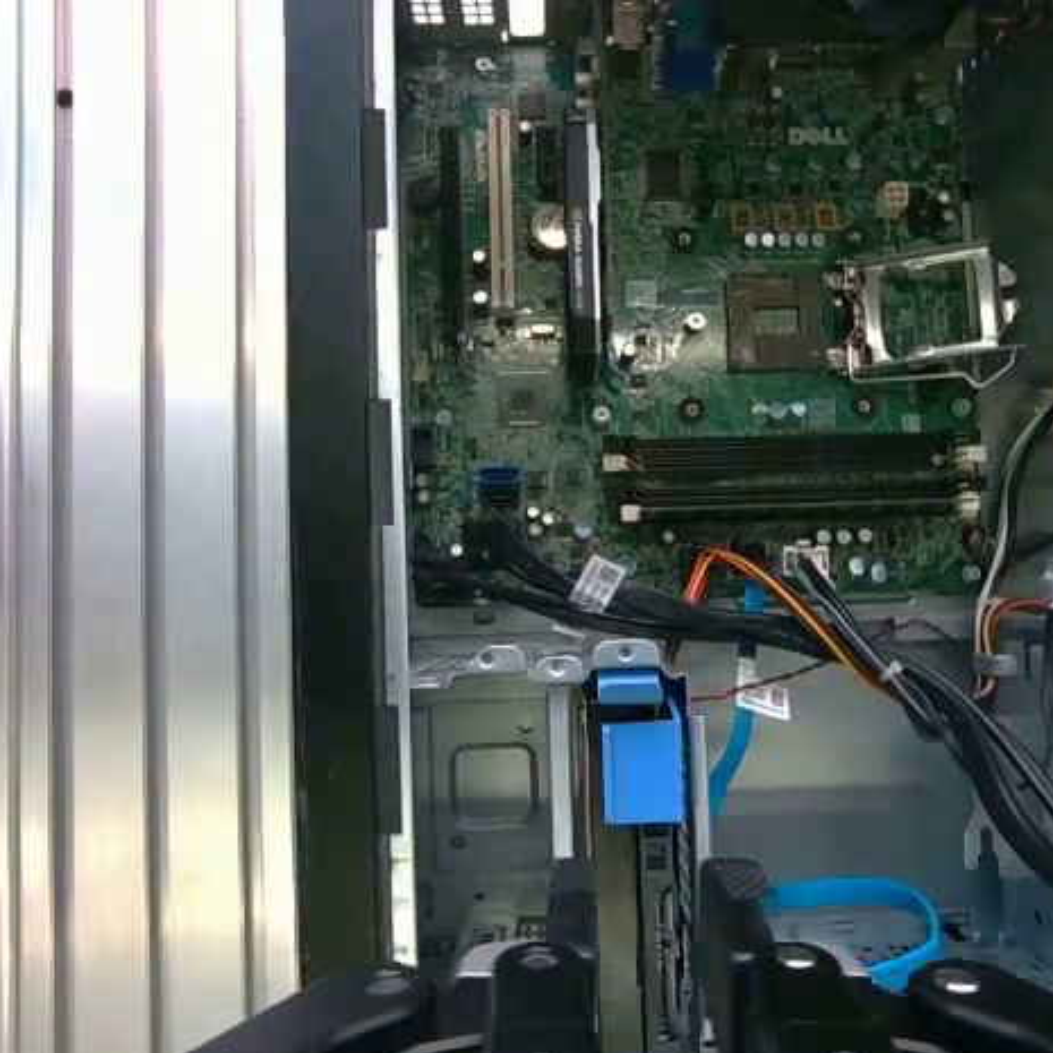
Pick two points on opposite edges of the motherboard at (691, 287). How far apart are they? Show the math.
True span ~ 21.3 cm
Endpoints: (691, 71), (691, 558)
Apparent span = 558 - 71 = 487 px
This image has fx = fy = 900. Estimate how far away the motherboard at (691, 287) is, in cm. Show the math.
Depth = focal length * true span / apparent span = 900 * 21.3 / 487 = 39.4 cm
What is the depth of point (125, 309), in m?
0.395
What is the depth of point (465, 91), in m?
0.386
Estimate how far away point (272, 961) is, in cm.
38.0
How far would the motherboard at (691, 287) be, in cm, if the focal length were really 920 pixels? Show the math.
Depth = focal length * true span / apparent span = 920 * 21.3 / 487 = 40.2 cm
